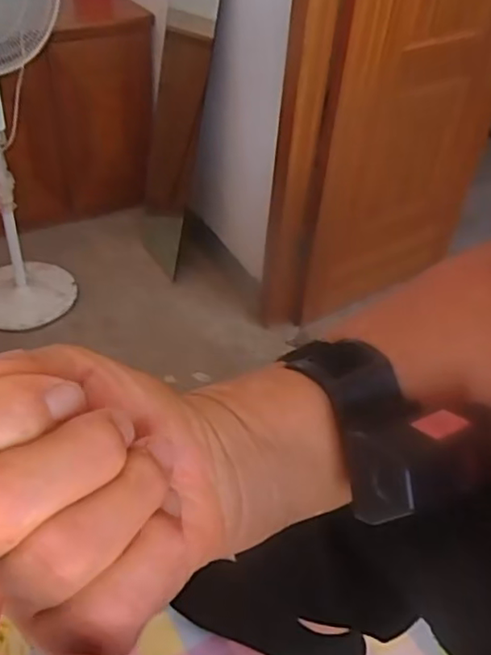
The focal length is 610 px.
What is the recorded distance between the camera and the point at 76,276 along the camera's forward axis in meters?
2.148

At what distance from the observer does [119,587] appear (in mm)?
146

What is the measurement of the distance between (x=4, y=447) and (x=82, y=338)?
6.538 feet

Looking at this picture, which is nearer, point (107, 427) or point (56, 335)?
point (107, 427)

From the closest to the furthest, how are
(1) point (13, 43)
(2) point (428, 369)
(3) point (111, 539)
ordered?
1. (3) point (111, 539)
2. (2) point (428, 369)
3. (1) point (13, 43)

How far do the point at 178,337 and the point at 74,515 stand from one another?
202.6 centimetres

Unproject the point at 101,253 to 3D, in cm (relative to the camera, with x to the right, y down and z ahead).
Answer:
(-53.2, -26.9, 221.2)

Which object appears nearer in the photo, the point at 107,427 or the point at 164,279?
the point at 107,427

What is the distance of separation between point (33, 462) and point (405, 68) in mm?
1912

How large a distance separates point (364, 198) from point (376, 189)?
5.4 cm

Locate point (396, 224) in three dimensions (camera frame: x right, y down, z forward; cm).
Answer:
(57.1, -38.9, 239.5)

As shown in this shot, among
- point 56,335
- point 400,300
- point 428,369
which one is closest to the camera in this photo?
point 428,369

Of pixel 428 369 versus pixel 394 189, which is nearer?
pixel 428 369

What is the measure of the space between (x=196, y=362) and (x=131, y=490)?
2016 millimetres

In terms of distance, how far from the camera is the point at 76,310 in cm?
206.8

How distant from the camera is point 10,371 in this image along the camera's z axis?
0.500 feet

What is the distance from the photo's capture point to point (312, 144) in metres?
2.005

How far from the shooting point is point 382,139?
2.055 metres

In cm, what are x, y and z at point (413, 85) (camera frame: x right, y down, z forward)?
(49.7, -72.1, 190.1)

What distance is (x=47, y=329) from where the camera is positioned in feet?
6.582

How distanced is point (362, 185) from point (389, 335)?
6.570 ft

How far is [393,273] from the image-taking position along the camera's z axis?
99.89 inches

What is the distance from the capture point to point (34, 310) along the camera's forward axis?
6.756ft
